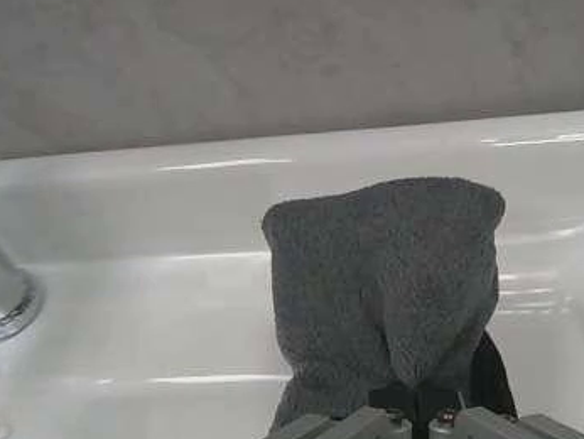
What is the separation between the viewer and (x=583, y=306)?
1.053ft

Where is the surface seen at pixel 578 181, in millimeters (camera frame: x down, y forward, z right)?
(-21, 340, 156)

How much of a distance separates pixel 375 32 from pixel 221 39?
0.08 m

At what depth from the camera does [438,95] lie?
35.6cm

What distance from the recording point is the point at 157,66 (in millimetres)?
363

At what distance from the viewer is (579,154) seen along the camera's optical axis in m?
0.34

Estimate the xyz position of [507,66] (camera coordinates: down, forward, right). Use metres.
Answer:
(-0.081, 0.338, 0.114)

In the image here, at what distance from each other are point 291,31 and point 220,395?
0.19 metres

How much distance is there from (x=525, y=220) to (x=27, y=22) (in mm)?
281

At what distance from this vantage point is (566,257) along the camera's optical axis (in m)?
0.34

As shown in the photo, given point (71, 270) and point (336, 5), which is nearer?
point (336, 5)

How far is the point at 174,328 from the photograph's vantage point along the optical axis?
0.38m

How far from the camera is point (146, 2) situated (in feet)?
1.11

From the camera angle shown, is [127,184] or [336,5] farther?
[127,184]

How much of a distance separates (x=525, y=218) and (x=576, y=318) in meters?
0.06

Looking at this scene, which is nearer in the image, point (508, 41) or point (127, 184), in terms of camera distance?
point (508, 41)

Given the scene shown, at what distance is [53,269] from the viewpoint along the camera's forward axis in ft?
1.41

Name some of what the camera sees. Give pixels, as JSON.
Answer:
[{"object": "towel", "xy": [383, 284]}]
